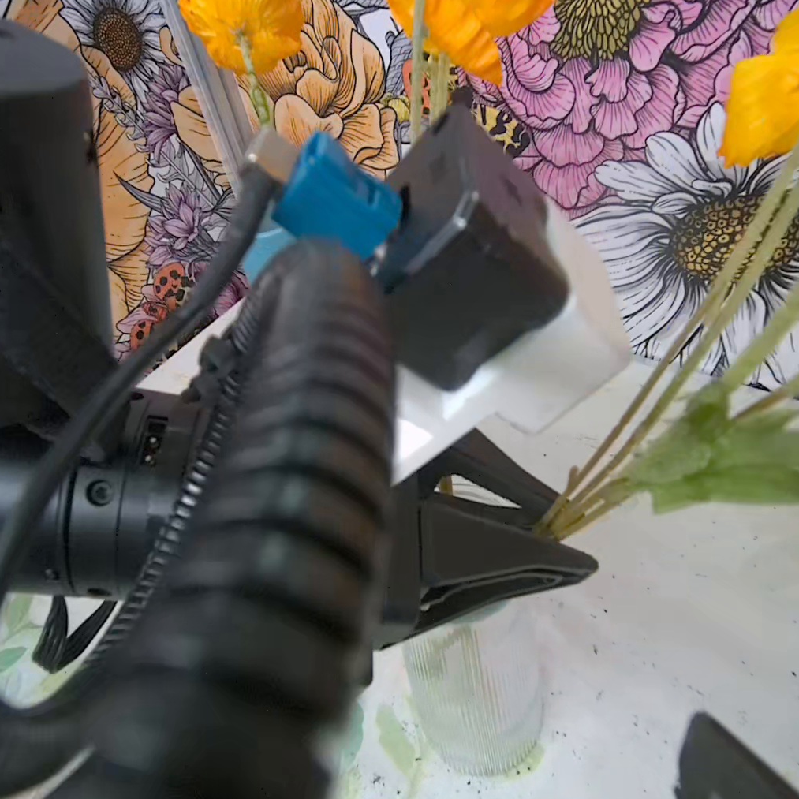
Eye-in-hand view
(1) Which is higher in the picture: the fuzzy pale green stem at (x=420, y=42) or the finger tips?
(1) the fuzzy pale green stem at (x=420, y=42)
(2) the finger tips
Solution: (1) the fuzzy pale green stem at (x=420, y=42)
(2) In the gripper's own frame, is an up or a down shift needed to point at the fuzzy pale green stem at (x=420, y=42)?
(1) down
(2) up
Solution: (2) up
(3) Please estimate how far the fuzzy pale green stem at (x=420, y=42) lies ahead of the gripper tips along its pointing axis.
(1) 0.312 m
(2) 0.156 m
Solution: (2) 0.156 m
